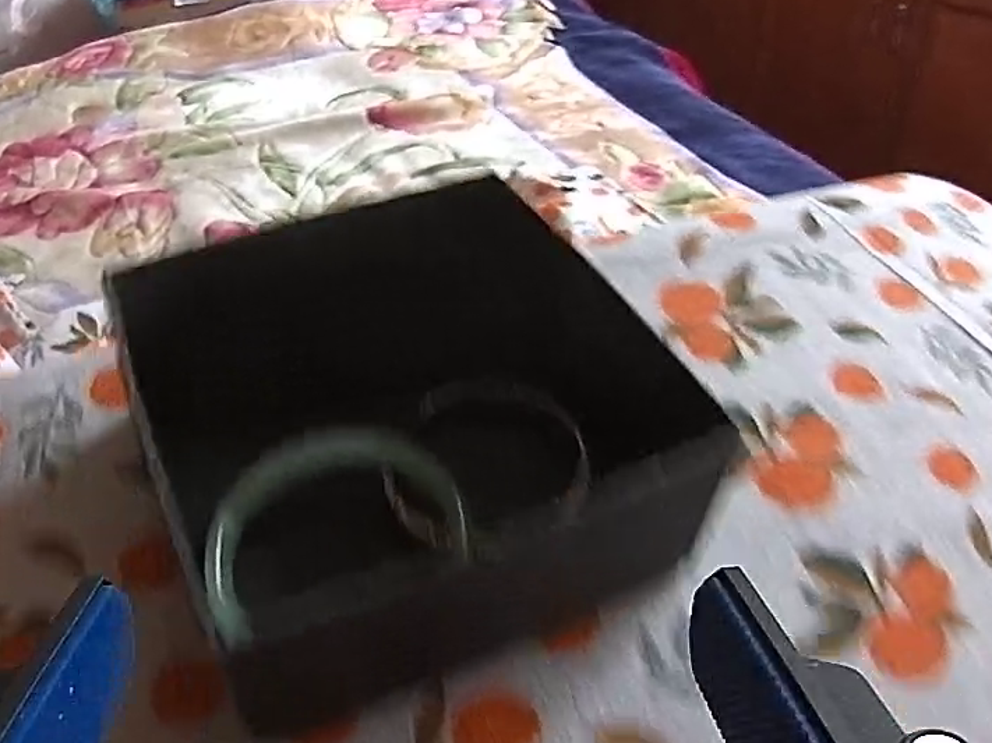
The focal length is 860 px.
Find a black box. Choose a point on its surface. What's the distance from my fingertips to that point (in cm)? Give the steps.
Where the fingertips would meet: at (412, 582), depth ~ 13.1 cm
Black box: at (272, 338), depth ~ 27.0 cm
Ahead = object depth - fingertip depth = 27.0 - 13.1 = 13.9 cm
Right of the fingertips ~ -4.4 cm
Down from the fingertips ~ -4.1 cm
Total distance = sqrt(ahead**2 + right**2 + down**2) = sqrt(13.9**2 + (-4.4)**2 + (-4.1)**2) = 15.1 cm
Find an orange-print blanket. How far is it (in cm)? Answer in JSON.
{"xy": [970, 445], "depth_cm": 25.6}
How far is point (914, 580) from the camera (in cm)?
21.8
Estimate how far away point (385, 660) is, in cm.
17.9
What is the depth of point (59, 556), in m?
0.229
